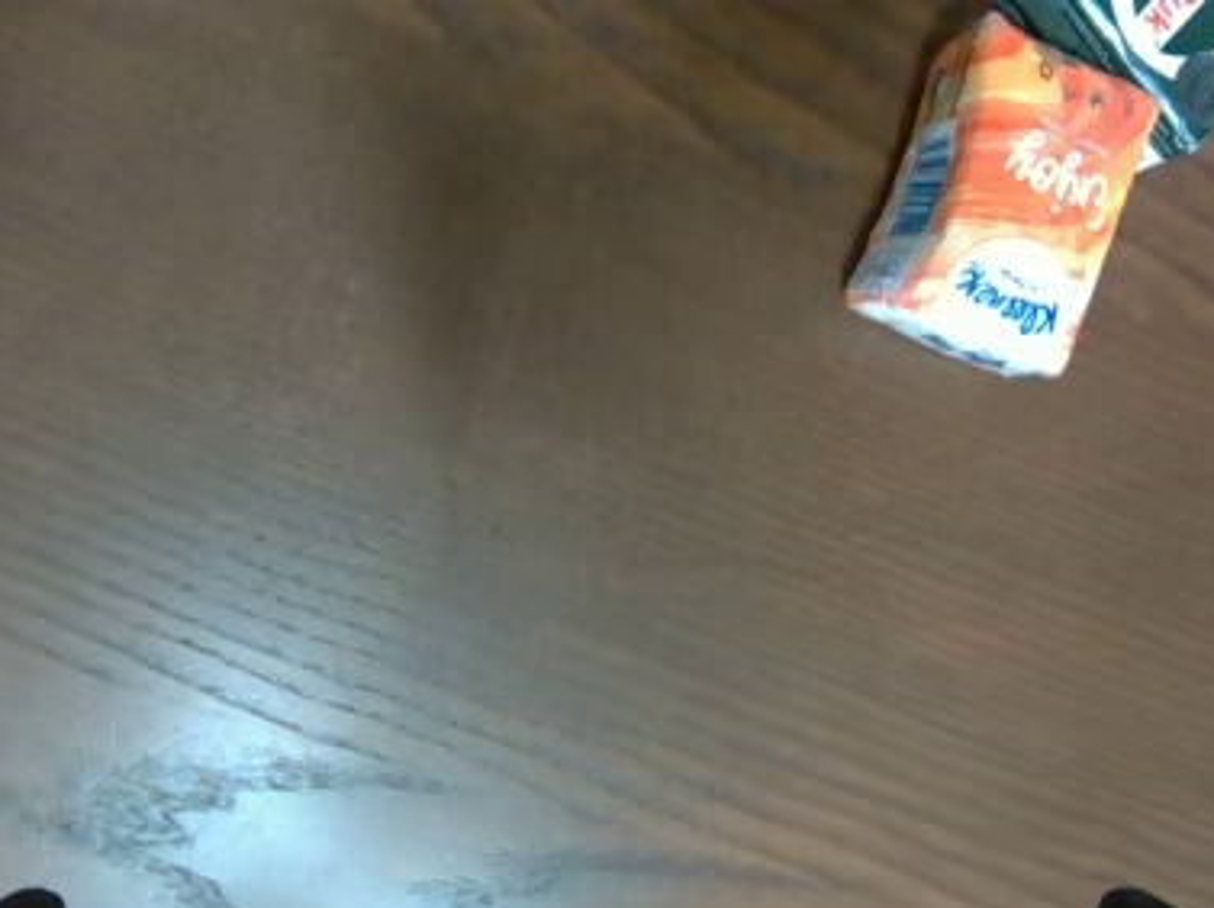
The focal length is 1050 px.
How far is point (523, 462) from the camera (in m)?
0.274
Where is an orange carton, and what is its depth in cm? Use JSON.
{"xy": [980, 272], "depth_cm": 25.1}
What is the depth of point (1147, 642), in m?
0.310
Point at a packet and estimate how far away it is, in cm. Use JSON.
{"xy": [1199, 49], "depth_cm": 25.4}
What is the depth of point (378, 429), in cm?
26.7
